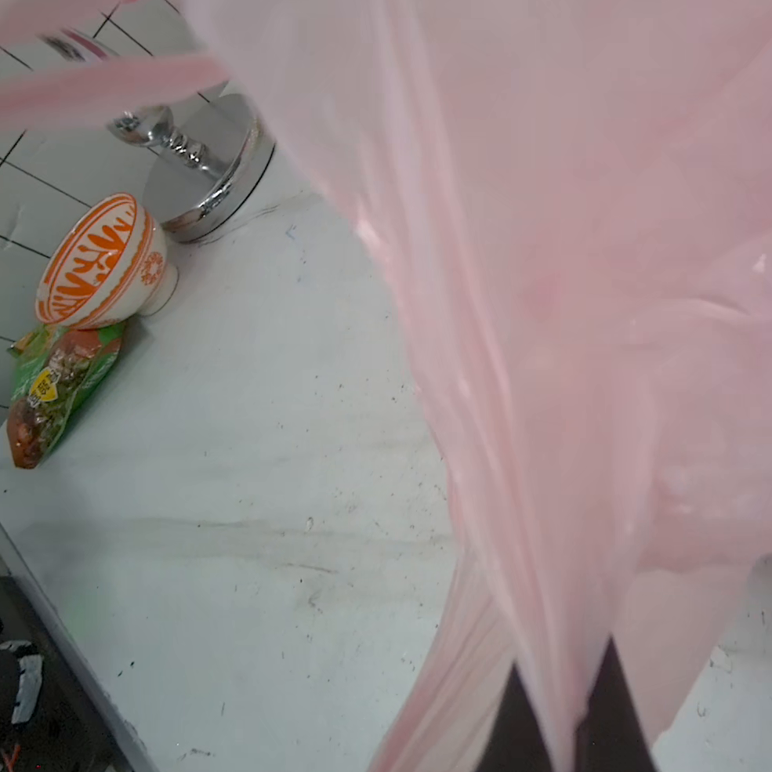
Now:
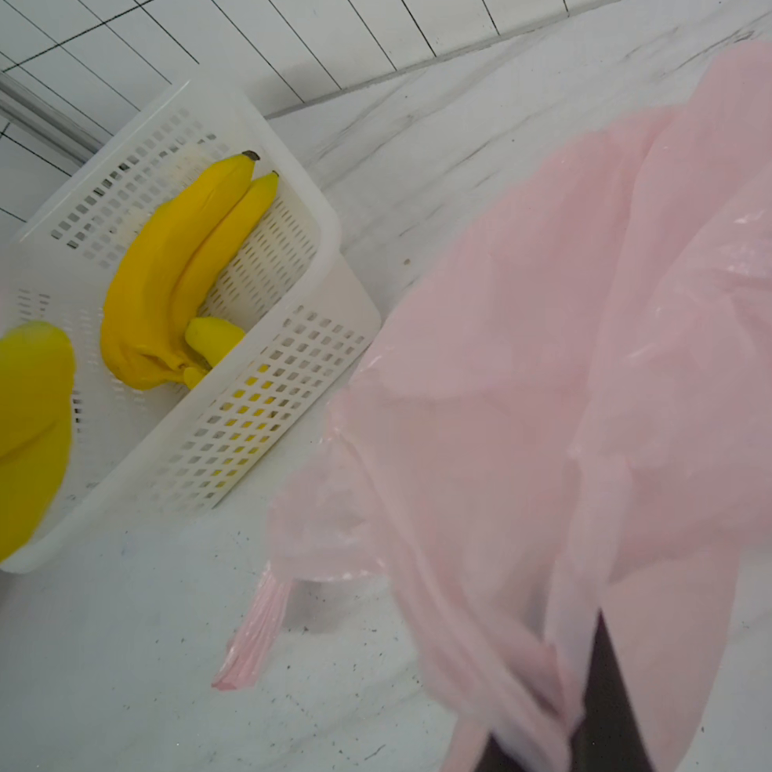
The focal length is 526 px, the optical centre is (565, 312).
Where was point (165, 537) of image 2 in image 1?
[340, 280]
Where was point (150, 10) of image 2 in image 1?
out of view
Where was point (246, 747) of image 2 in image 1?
[384, 515]
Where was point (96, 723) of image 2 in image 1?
[253, 426]
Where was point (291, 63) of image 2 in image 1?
out of view
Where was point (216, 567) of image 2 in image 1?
[384, 328]
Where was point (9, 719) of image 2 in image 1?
[183, 389]
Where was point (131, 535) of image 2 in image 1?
[309, 266]
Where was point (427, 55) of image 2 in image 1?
out of view
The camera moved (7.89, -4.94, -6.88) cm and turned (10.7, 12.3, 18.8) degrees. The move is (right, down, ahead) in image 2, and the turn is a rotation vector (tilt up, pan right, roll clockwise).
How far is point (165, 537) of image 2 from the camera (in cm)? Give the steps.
Same point in image 1: (340, 280)
Lens distortion: small, but non-square pixels can throw off triangulation
Estimated depth ~ 40.5 cm
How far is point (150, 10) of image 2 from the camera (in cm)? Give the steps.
Same point in image 1: out of view, so can't triangulate
Estimated depth ~ 55.3 cm
